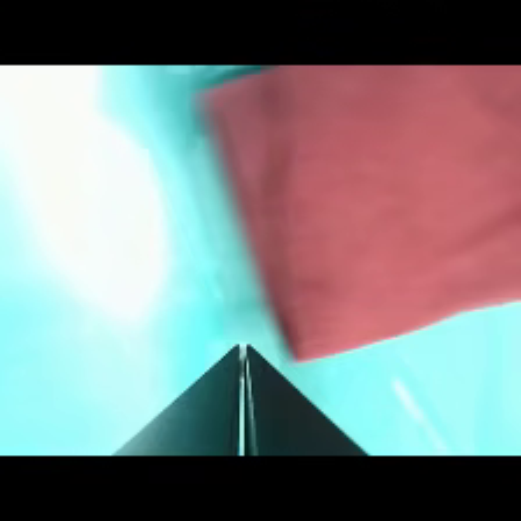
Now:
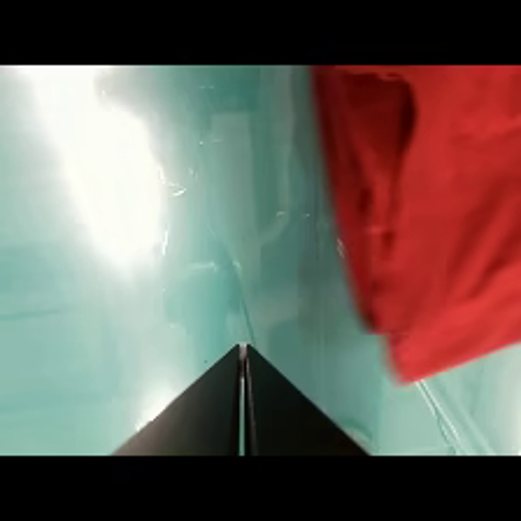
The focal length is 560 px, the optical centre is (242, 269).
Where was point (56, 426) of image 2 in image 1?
out of view
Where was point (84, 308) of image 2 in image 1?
out of view
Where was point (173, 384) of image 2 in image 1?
[94, 433]
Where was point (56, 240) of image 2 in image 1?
out of view
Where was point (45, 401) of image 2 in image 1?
out of view
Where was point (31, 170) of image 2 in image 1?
out of view
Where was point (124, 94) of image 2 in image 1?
out of view
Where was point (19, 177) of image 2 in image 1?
out of view
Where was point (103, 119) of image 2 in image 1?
out of view
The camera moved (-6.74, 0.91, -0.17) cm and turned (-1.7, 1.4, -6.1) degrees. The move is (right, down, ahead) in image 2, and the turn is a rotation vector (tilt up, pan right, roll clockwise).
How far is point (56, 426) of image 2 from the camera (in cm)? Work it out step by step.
Match in image 1: out of view, so can't triangulate
Depth by eye: about 36.0 cm
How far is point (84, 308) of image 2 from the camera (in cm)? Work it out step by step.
Match in image 1: out of view, so can't triangulate
Depth by eye: about 31.5 cm
